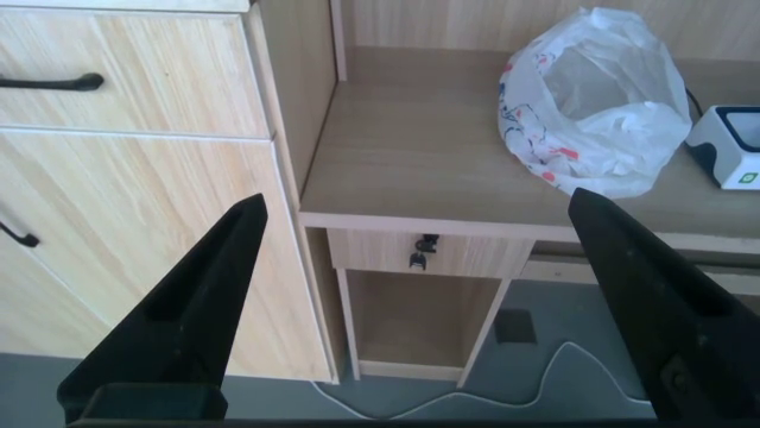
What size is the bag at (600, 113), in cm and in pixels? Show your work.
Real span ≈ 27.4 cm
Opposite edges: (535, 38), (657, 179)
Apparent span = √((657 − 535)² + (179 − 38)²) = 186 px
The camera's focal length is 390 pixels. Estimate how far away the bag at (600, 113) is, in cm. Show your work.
Depth = focal length × real span ÷ apparent span = 390 × 27.4 ÷ 186 = 57.5 cm
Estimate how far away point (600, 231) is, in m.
0.11
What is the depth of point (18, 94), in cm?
39.5
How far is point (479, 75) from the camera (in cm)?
69.7
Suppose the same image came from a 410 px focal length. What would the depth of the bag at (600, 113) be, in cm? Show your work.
Depth = focal length × real span ÷ apparent span = 410 × 27.4 ÷ 186 = 60.4 cm
